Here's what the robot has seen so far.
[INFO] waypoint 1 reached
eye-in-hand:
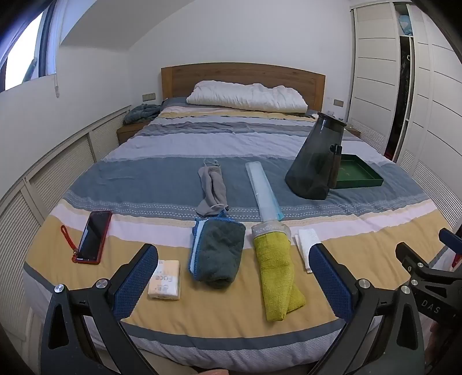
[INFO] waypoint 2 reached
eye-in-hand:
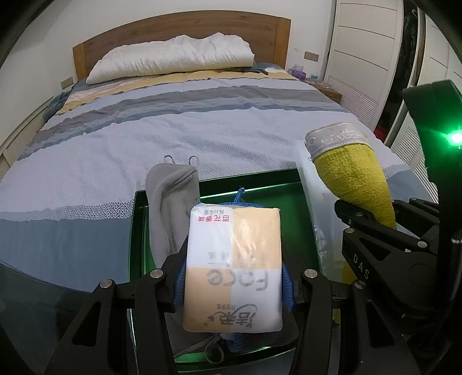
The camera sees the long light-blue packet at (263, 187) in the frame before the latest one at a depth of 0.46 m.
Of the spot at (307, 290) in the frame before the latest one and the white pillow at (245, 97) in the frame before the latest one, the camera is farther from the white pillow at (245, 97) in the frame before the latest one.
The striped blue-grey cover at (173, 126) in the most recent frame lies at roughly 0.38 m from the camera.
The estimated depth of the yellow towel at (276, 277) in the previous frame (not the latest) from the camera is 0.26 m.
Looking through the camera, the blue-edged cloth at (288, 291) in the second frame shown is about 0.07 m away.
